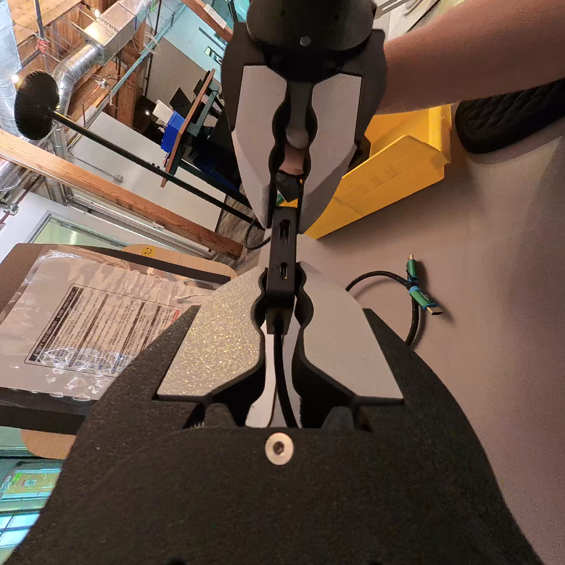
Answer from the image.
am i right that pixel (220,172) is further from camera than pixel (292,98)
yes

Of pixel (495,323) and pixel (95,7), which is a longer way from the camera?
pixel (95,7)

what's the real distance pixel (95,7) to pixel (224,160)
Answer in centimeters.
411.0 cm

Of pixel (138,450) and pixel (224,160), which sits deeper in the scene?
pixel (224,160)

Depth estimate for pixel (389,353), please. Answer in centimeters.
7.6 cm

